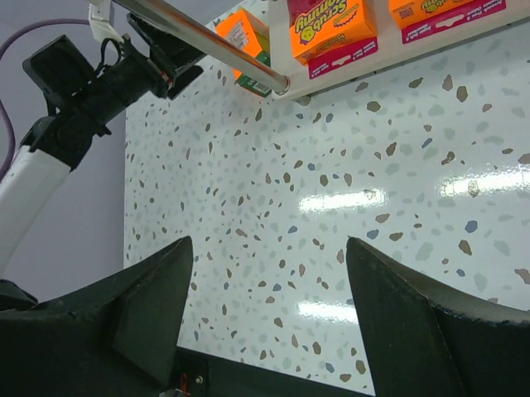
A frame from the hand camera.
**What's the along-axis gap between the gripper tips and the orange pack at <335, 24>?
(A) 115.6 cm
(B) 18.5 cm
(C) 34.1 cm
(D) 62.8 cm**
C

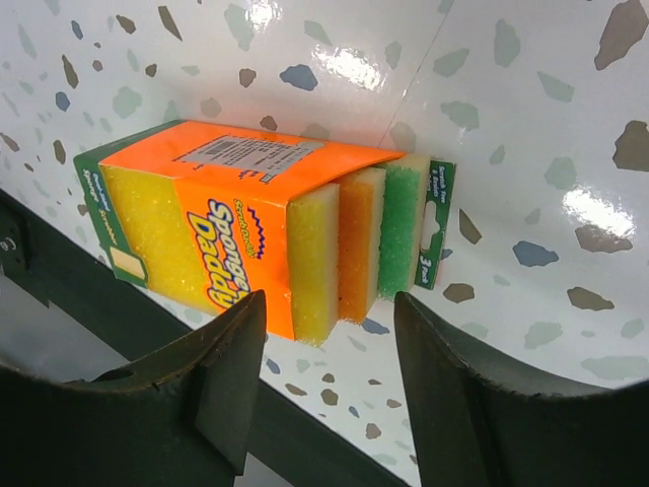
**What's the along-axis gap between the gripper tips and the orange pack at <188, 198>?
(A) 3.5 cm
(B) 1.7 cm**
A

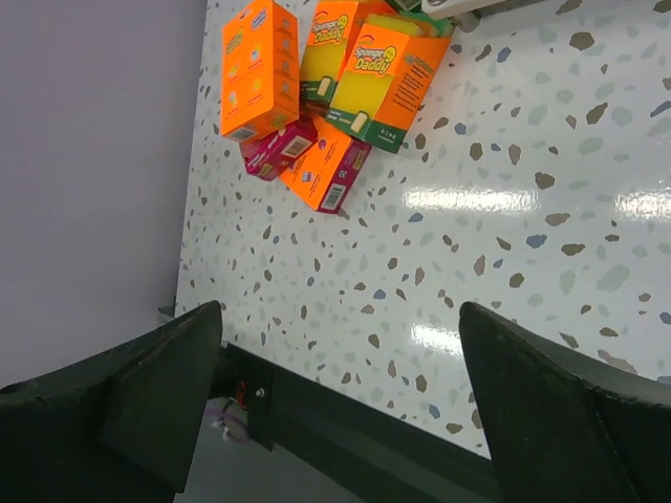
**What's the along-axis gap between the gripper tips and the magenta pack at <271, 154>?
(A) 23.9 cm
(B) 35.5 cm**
B

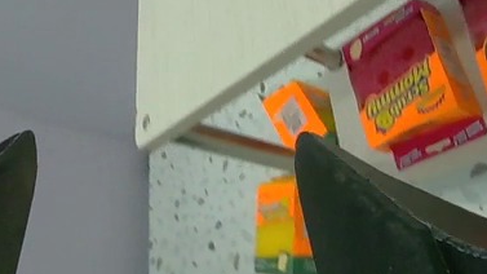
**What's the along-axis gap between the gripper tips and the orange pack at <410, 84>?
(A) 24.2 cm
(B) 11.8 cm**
A

